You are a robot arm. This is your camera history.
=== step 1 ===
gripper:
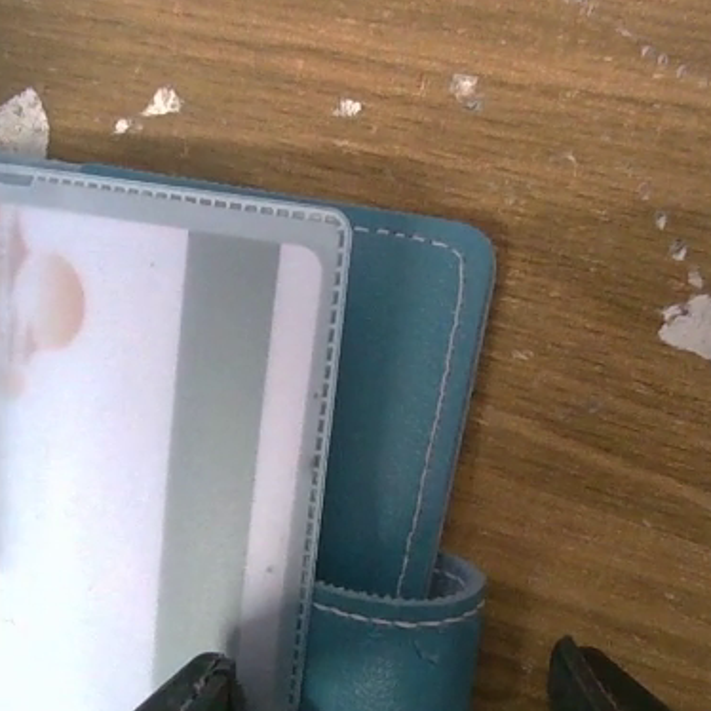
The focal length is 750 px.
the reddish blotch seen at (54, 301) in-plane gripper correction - left 4.6 cm; up 4.5 cm
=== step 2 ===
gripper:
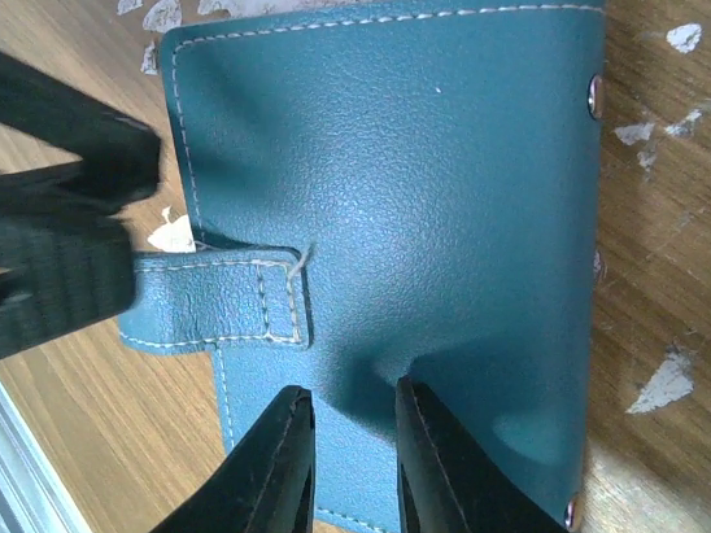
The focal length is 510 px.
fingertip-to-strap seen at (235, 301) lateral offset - left 2.4 cm
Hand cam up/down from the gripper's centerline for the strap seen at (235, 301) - up
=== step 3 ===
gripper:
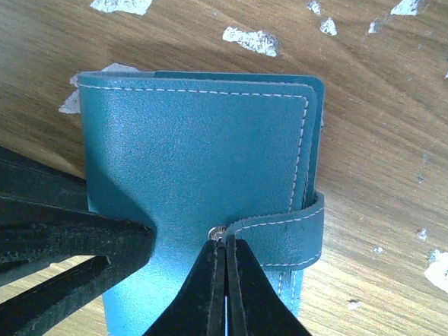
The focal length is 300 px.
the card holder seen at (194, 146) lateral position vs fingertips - left 1.0 cm
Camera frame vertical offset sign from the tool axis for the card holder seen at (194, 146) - up
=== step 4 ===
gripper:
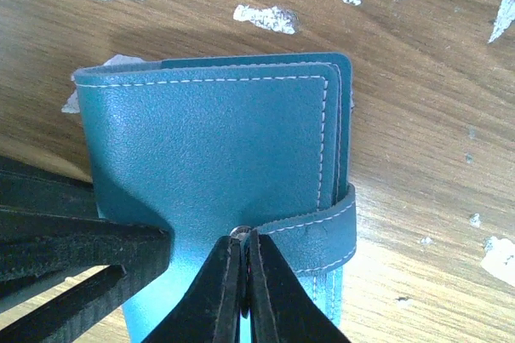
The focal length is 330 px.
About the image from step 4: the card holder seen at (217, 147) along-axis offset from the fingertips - 1.1 cm
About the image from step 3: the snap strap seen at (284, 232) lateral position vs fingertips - right 1.9 cm
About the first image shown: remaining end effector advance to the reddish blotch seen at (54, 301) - 2.4 cm
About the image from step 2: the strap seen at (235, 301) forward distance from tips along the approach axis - 1.4 cm
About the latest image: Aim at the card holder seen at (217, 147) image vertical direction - up
